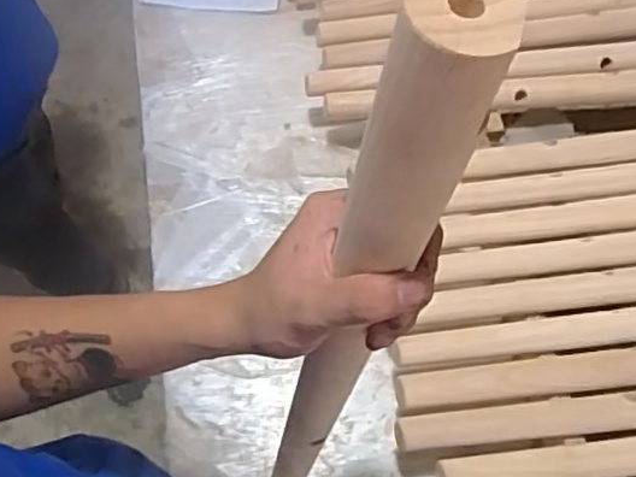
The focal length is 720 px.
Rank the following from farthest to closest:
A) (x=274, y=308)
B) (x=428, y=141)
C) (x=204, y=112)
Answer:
(x=204, y=112), (x=274, y=308), (x=428, y=141)

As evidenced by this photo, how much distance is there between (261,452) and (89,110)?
1348mm

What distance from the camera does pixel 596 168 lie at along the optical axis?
2.760ft

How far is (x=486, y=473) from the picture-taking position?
2.272 feet

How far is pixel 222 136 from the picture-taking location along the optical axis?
949 mm

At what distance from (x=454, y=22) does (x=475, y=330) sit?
0.56 metres

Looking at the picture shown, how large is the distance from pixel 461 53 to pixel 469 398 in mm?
555

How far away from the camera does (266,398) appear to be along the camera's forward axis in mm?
801

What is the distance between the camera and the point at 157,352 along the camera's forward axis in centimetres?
41.8

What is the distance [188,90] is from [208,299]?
0.64 m

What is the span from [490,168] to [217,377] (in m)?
0.39

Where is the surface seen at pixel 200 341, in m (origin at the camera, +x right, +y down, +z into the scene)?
(-0.067, 0.058, 0.403)

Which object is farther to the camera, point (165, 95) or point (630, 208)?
point (165, 95)

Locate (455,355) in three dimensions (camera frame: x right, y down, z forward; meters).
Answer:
(0.136, 0.117, 0.738)

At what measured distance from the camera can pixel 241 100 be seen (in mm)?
975

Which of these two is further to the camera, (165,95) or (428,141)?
(165,95)

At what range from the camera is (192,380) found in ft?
2.65

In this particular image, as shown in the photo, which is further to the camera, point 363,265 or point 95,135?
point 95,135

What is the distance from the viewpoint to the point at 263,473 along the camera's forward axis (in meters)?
0.77

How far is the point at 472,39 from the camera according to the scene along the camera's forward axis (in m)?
0.22

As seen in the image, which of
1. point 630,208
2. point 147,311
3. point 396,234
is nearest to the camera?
point 396,234

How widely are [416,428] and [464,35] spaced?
0.55m

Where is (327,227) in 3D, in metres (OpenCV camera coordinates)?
(0.004, -0.006, 0.362)
